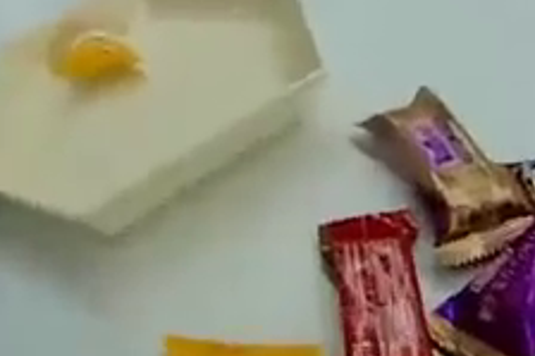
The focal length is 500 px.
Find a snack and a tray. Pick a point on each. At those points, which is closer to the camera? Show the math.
Snack: pixel (366, 249), depth ≈ 16.5 cm
Tray: pixel (96, 156), depth ≈ 24.2 cm
Comparison: 16.5 < 24.2
Closer to the camera: snack
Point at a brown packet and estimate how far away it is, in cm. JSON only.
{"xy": [478, 201], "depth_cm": 16.4}
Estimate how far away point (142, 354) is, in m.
0.170
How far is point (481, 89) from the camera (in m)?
0.226
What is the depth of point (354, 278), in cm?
15.9
